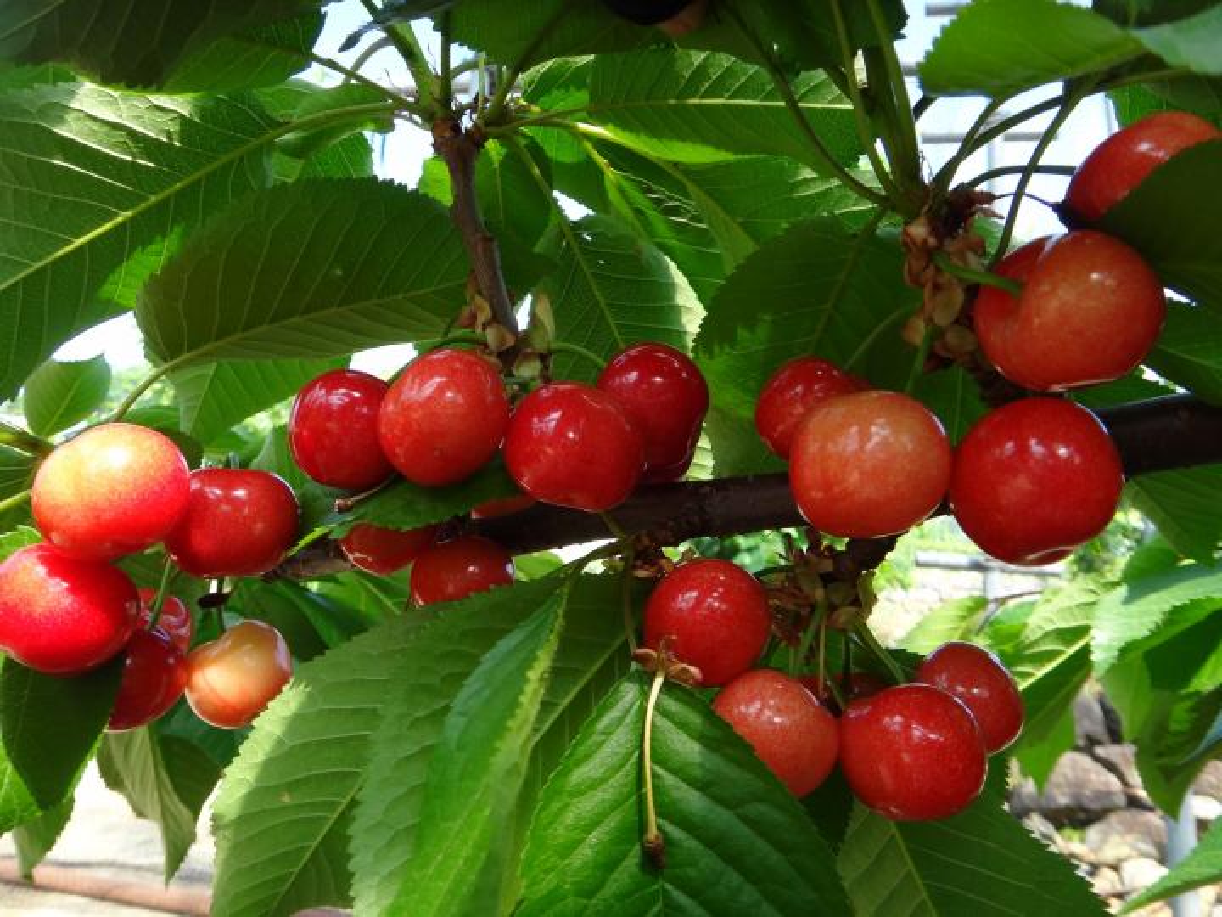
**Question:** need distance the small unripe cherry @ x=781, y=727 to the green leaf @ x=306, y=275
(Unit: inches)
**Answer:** about 4.4 inches

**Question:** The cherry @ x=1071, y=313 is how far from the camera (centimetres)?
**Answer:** about 22.1 centimetres

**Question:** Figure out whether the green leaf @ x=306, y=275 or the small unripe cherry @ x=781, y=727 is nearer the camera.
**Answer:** the small unripe cherry

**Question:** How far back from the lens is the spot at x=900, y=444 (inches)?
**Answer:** about 8.9 inches

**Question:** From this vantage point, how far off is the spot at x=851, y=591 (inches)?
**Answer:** about 10.1 inches

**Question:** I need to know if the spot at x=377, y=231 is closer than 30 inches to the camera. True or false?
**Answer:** true

